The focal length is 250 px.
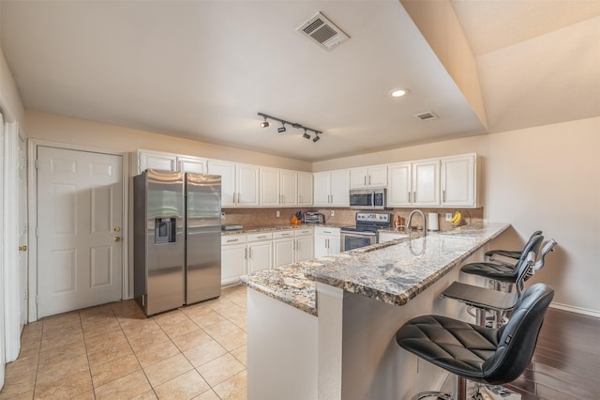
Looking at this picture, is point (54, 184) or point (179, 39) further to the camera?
point (54, 184)

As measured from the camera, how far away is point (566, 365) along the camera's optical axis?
2.10 metres

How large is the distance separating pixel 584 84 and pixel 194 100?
13.8 feet

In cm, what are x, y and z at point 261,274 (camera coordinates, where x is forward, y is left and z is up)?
(151, 23, -45)

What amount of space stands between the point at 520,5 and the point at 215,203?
379cm

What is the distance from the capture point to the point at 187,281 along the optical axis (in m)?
3.36

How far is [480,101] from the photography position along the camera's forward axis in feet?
10.3

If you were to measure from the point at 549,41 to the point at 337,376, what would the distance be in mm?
3447

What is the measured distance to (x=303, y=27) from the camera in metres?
1.54

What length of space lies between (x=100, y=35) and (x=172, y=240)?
2.31 meters

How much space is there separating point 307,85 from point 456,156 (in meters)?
2.75

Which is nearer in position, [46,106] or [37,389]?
[37,389]

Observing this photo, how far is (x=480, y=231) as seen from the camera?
9.00 ft

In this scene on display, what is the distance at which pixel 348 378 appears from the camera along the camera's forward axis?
3.09 feet

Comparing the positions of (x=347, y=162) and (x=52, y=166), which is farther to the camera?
(x=347, y=162)

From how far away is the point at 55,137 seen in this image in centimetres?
307

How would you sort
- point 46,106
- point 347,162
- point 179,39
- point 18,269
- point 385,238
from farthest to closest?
point 347,162
point 385,238
point 46,106
point 18,269
point 179,39

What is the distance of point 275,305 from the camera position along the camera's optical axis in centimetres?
128

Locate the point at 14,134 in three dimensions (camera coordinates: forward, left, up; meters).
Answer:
(2.21, 2.50, 0.57)

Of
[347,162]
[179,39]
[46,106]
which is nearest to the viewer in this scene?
[179,39]

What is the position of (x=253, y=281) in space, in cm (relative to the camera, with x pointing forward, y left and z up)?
(138, 25, -44)

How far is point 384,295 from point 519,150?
160 inches

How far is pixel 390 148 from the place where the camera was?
4.83 metres
